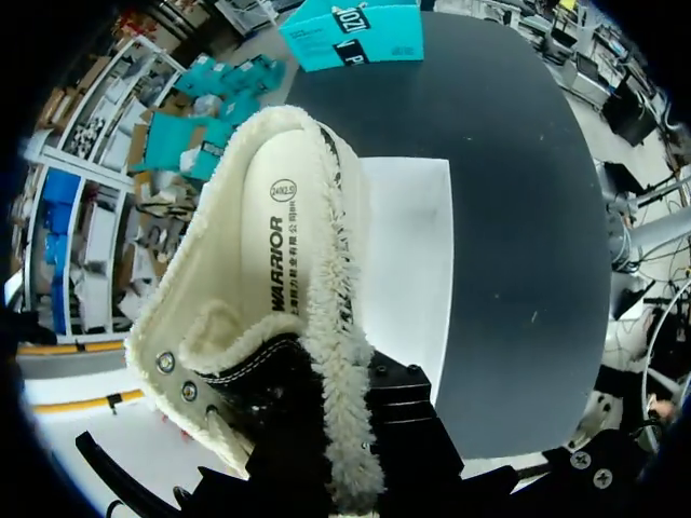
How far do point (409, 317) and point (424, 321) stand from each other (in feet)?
0.071

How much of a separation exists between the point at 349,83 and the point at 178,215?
1.309 m

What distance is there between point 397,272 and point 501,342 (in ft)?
0.613

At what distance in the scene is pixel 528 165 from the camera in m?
0.269

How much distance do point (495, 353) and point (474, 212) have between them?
20.7 cm

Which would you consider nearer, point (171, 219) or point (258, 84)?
point (171, 219)

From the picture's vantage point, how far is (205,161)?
935mm

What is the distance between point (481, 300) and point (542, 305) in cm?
11.1

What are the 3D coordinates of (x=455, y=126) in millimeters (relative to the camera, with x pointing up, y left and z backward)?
(236, -176, -308)

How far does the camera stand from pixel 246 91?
4.428ft

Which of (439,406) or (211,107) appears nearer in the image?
(439,406)

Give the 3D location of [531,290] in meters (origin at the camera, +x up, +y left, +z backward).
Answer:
(-0.038, -0.263, -0.256)

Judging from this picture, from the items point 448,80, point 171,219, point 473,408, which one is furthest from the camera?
point 171,219

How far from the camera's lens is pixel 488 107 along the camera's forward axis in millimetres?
293

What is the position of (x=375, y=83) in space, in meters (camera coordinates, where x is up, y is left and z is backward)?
(0.371, -0.048, -0.356)

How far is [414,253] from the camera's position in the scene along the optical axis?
30.1cm

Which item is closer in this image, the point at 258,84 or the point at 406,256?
the point at 406,256

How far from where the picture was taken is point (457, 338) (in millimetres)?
279

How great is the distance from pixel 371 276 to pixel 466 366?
0.190m

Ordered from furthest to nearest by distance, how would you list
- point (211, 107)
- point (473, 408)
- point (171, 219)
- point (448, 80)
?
point (211, 107) > point (171, 219) > point (448, 80) > point (473, 408)

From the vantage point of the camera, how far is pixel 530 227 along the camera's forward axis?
0.264 metres

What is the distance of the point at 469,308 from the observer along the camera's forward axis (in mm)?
280

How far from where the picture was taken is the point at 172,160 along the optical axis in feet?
3.390
